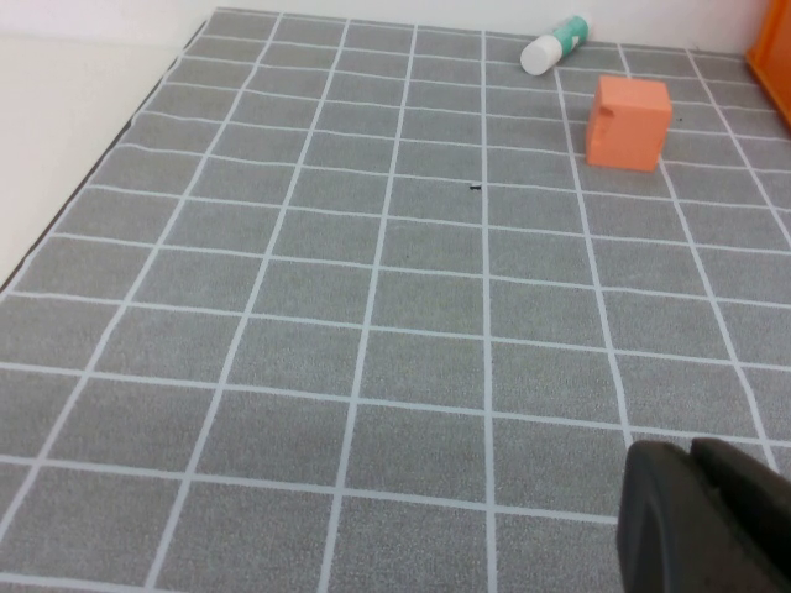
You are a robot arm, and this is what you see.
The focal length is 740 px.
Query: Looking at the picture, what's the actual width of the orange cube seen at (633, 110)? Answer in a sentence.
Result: The true width of the orange cube seen at (633, 110) is 1.6 inches.
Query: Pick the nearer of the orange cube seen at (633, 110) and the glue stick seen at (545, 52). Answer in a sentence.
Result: Of the two, the orange cube seen at (633, 110) and the glue stick seen at (545, 52), the one nearest the camera is the orange cube.
